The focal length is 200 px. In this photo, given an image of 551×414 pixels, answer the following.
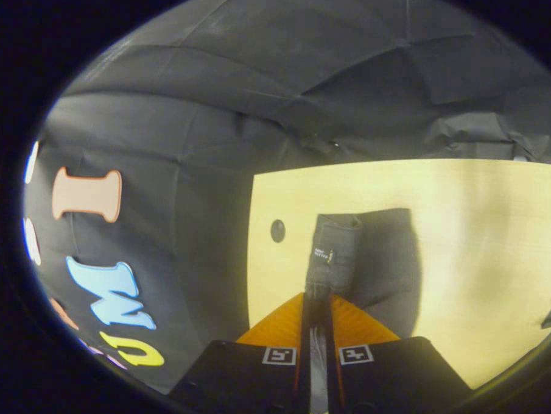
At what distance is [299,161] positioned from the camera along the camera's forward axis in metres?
0.814

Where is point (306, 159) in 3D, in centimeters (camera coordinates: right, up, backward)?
(13.1, 23.8, -83.1)

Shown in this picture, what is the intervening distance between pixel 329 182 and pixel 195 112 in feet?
1.781

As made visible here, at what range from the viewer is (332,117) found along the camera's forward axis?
0.546 metres

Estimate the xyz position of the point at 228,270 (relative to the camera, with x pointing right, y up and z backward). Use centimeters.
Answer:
(-17.8, -25.4, -66.1)

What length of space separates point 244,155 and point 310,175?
39.8 centimetres

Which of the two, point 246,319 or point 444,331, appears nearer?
point 444,331

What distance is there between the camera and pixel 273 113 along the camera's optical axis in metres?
0.564

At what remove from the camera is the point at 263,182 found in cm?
49.4

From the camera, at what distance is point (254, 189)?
0.537 metres

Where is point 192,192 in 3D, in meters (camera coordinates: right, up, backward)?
(-0.276, 0.052, -0.601)

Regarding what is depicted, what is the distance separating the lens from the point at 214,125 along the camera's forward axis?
1.939 feet

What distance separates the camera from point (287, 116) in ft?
1.877

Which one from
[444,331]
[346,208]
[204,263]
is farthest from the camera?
[204,263]

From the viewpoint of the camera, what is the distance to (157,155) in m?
0.536

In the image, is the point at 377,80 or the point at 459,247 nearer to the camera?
the point at 459,247

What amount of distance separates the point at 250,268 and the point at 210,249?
186 millimetres

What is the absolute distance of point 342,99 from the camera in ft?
1.448

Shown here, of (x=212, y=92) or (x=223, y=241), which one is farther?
(x=223, y=241)

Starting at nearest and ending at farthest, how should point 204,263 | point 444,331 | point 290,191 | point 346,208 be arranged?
point 444,331 < point 346,208 < point 290,191 < point 204,263

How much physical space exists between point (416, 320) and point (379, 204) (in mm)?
191

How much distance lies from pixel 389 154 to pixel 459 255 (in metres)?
0.661

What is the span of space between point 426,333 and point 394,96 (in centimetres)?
60.2
